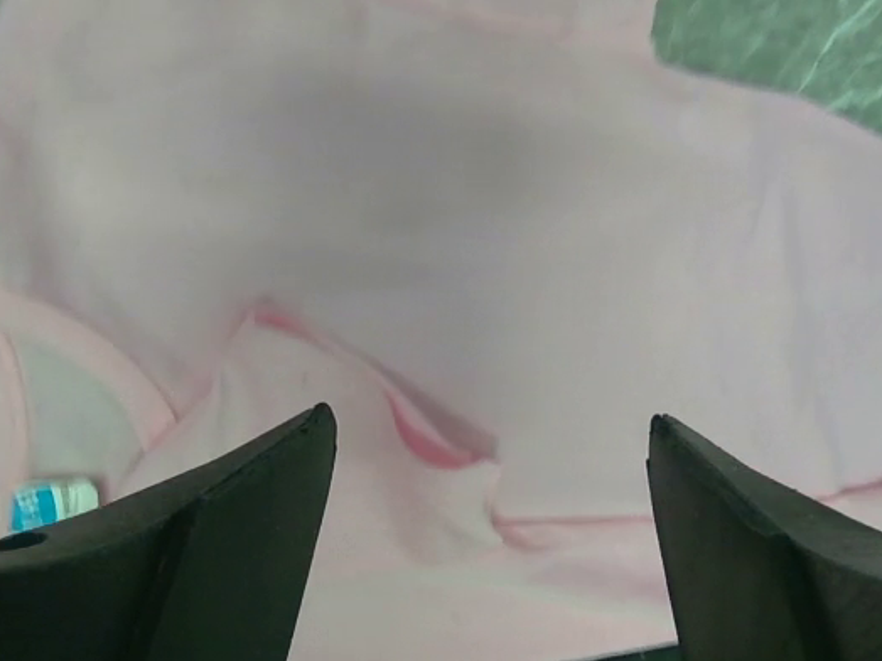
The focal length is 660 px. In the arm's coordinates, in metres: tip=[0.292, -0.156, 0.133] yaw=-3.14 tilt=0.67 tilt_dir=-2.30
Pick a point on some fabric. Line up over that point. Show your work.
Fabric: at (545, 238)
Going straight down, the gripper lands at: (352, 281)
Gap right in the image ≈ 0.082 m
Gap up in the image ≈ 0.008 m
Image right, in the arm's axes = (cos(yaw), sin(yaw)) = (cos(-3.14), sin(-3.14)) = (-1.000, -0.002)
Image up, in the arm's axes = (-sin(yaw), cos(yaw)) = (0.002, -1.000)
Move = gap right · image right + gap up · image up = 0.082 · (-1.000, -0.002) + 0.008 · (0.002, -1.000) = (-0.082, -0.008) m
Goal = tip + move = (0.292, -0.156) + (-0.082, -0.008) = (0.210, -0.164) m
Distance to move = √((-0.082)² + (-0.008)²) = 0.082 m
Already lined up (within 0.02 m)? 0.082 ≥ 0.02, so no
